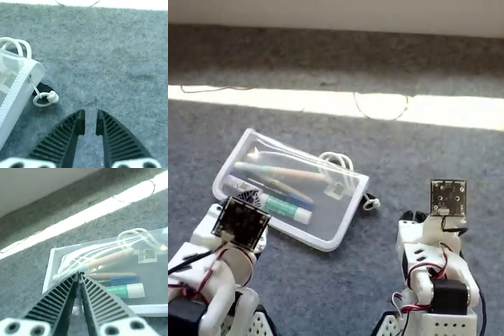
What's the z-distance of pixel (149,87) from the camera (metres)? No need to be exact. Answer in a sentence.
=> The depth is 0.19 m.
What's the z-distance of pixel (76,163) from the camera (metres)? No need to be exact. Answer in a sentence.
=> The depth is 0.16 m.
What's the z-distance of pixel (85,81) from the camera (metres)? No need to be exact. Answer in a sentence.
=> The depth is 0.20 m.
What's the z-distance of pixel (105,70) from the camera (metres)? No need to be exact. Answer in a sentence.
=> The depth is 0.20 m.
